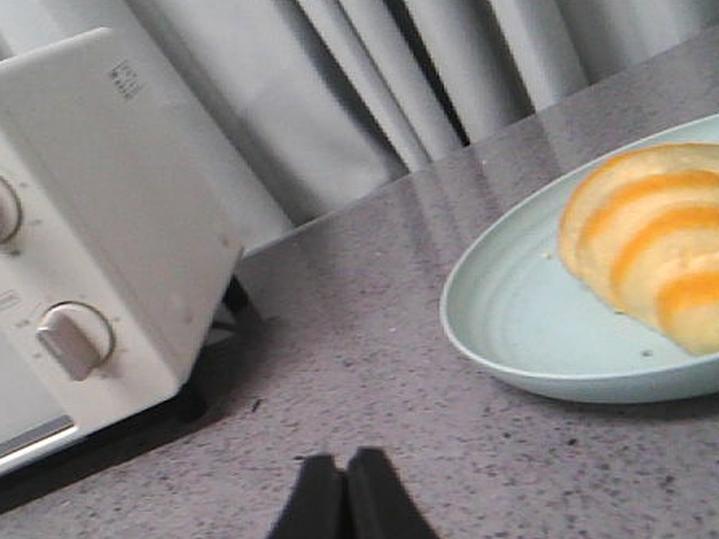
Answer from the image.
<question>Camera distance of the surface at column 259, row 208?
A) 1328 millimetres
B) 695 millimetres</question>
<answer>B)</answer>
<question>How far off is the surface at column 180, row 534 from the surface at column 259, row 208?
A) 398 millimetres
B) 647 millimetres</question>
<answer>A)</answer>
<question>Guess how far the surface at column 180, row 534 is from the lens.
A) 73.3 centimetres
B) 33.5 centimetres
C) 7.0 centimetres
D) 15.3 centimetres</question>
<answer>B)</answer>
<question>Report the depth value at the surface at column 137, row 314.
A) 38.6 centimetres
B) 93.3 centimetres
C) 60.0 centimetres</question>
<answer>A)</answer>
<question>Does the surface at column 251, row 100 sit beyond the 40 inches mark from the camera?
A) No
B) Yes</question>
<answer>A)</answer>
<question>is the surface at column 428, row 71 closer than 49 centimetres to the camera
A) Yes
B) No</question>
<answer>B)</answer>
